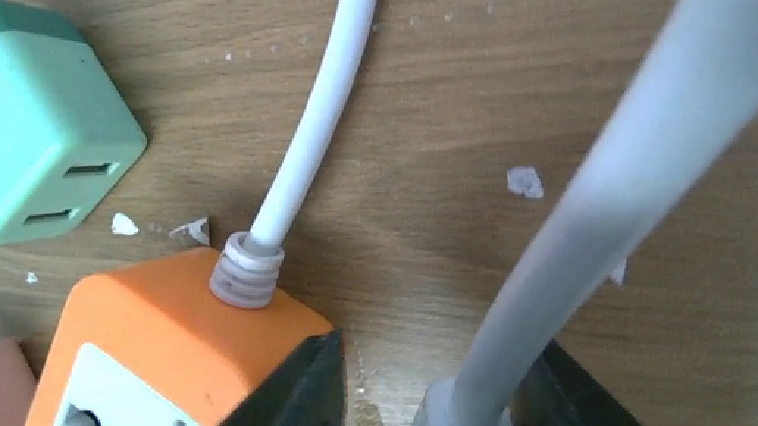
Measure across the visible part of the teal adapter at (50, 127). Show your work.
Real span ≈ 5.6 cm
Edge pixels: (50, 11), (50, 235)
Span in pixels = 235 − 11 = 224 px
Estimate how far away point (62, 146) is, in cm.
12.2
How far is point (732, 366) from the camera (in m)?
0.100
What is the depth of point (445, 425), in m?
0.083
